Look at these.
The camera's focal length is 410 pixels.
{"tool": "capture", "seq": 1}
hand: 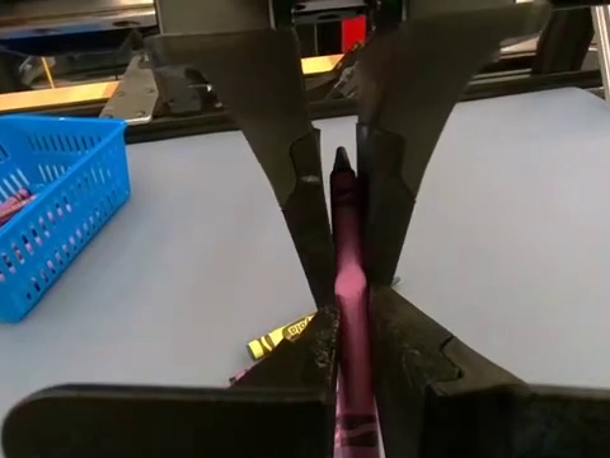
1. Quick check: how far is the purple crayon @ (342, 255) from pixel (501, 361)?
13.2 cm
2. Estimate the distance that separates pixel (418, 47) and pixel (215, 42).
4.0 cm
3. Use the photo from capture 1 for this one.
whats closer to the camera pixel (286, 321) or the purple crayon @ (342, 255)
the purple crayon @ (342, 255)
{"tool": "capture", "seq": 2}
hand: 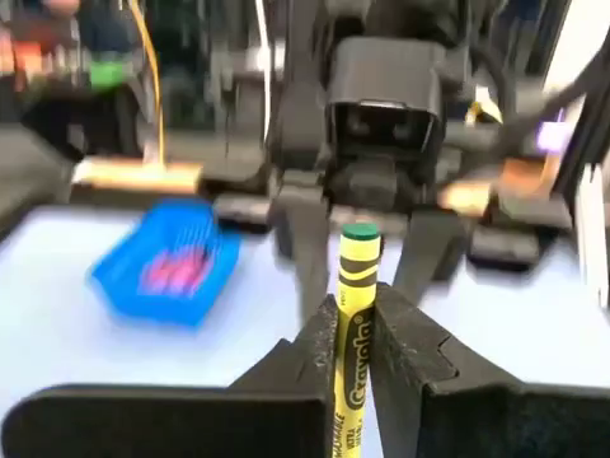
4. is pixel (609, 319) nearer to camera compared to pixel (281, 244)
nope
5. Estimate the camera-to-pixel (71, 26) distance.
191.3 cm
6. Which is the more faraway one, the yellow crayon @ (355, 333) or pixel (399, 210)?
pixel (399, 210)
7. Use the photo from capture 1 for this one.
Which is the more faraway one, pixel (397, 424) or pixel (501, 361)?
pixel (501, 361)
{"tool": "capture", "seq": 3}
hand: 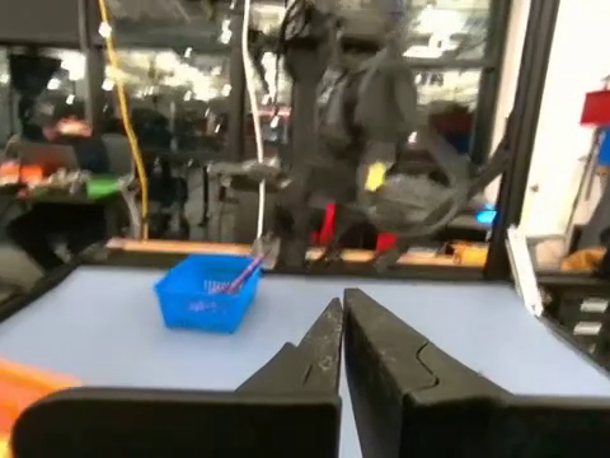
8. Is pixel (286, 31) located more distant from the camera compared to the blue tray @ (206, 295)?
yep
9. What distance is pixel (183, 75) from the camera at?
330.6 cm
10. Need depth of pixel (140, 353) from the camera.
45.1 cm
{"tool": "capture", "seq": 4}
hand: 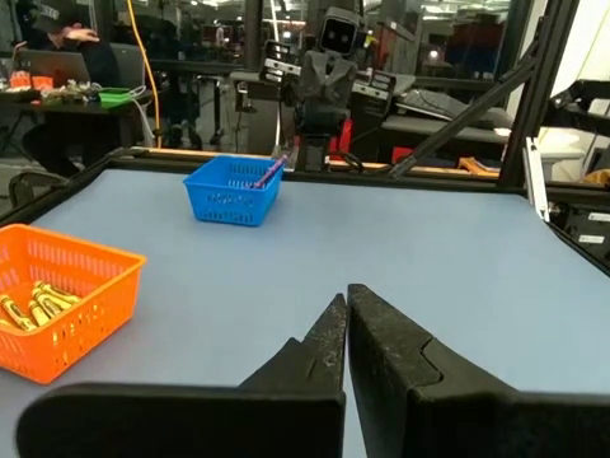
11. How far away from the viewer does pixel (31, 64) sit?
206.2 cm
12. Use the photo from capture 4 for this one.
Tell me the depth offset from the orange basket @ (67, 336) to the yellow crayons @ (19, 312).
5.3 cm
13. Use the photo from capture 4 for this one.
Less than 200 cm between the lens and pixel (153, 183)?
yep
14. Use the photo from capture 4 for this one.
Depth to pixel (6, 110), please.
178.6 cm
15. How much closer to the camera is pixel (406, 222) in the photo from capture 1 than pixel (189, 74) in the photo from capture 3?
320.5 cm
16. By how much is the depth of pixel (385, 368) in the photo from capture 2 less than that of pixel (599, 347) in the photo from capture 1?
12.4 cm
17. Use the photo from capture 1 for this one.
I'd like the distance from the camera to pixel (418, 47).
8.1 cm
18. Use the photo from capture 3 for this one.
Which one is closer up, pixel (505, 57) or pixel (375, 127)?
pixel (375, 127)
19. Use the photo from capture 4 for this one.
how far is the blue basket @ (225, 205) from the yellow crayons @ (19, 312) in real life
26.5 cm
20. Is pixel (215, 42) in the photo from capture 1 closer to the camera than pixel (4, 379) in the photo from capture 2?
yep
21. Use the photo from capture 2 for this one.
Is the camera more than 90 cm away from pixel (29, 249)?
nope
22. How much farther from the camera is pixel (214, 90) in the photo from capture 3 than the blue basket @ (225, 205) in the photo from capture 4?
279.7 cm
